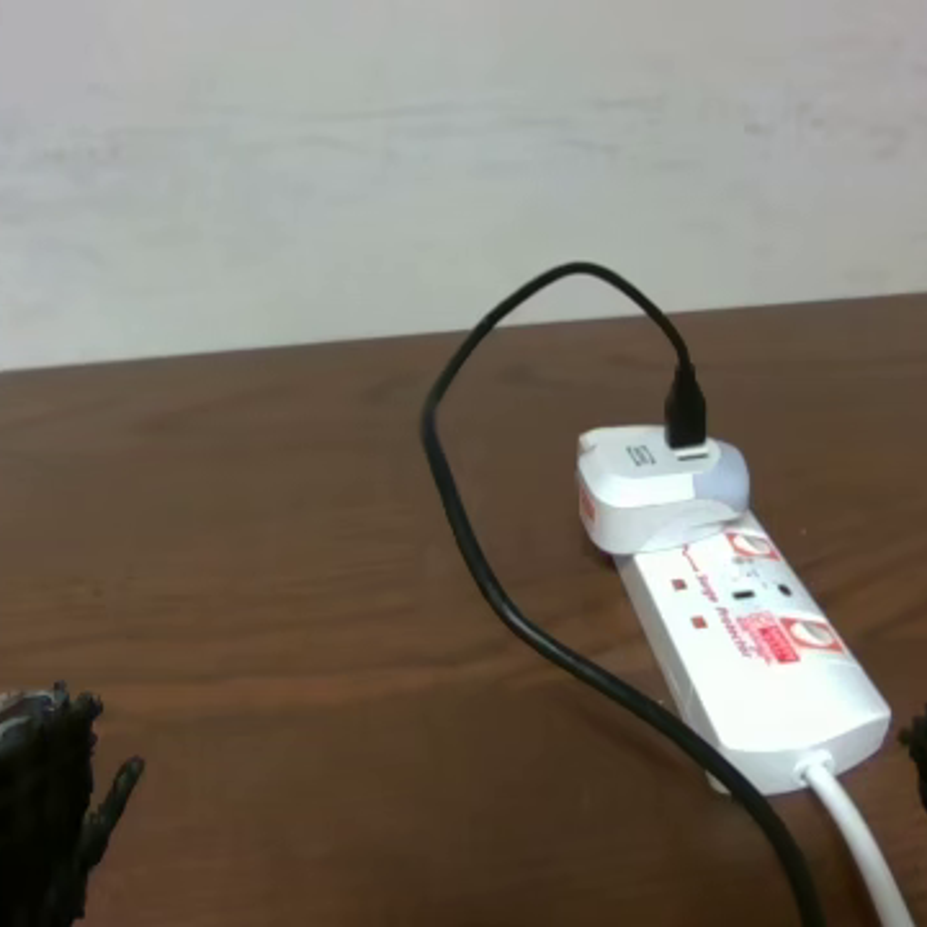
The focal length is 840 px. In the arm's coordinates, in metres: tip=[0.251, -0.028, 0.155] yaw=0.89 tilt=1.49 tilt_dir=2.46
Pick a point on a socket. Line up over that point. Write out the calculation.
Socket: at (755, 647)
Where the gripper would land: below the image
Offset right in the image ≈ 0.088 m
Offset up in the image ≈ 0.161 m
Image right, in the arm's axes = (cos(yaw), sin(yaw)) = (cos(0.89), sin(0.89)) = (0.629, 0.777)
Image up, in the arm's axes = (-sin(yaw), cos(yaw)) = (-0.777, 0.629)
Move = offset right × image right + offset up × image up = 0.088 × (0.629, 0.777) + 0.161 × (-0.777, 0.629) = (-0.070, 0.170) m
Target = tip + move = (0.251, -0.028) + (-0.070, 0.170) = (0.181, 0.142) m
Length of the move = √((-0.070)² + 0.170²) = 0.184 m
Lined up already (within 0.02 m)? 0.184 ≥ 0.02, so no
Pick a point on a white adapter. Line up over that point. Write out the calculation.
White adapter: at (657, 485)
Where the gripper would land: below the image
Offset right in the image ≈ 0.062 m
Offset up in the image ≈ 0.225 m
Image right, in the arm's axes = (cos(yaw), sin(yaw)) = (cos(0.89), sin(0.89)) = (0.629, 0.777)
Image up, in the arm's axes = (-sin(yaw), cos(yaw)) = (-0.777, 0.629)
Move = offset right × image right + offset up × image up = 0.062 × (0.629, 0.777) + 0.225 × (-0.777, 0.629) = (-0.136, 0.190) m
Target = tip + move = (0.251, -0.028) + (-0.136, 0.190) = (0.115, 0.162) m
Length of the move = √((-0.136)² + 0.190²) = 0.234 m
Lined up already (within 0.02 m)? 0.234 ≥ 0.02, so no
